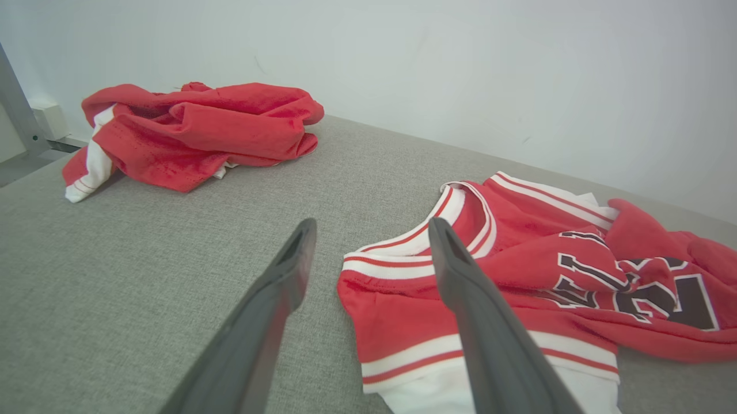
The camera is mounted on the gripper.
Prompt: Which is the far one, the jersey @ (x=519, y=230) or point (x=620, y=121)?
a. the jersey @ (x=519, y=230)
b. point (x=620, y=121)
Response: b. point (x=620, y=121)

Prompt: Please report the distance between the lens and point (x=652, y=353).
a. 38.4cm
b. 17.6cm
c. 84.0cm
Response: b. 17.6cm

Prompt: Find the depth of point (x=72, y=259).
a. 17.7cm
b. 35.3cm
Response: a. 17.7cm

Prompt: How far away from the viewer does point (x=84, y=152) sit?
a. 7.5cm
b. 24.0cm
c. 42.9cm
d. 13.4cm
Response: b. 24.0cm

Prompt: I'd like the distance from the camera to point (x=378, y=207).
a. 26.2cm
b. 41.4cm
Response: a. 26.2cm

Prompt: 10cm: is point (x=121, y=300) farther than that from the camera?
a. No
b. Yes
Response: b. Yes

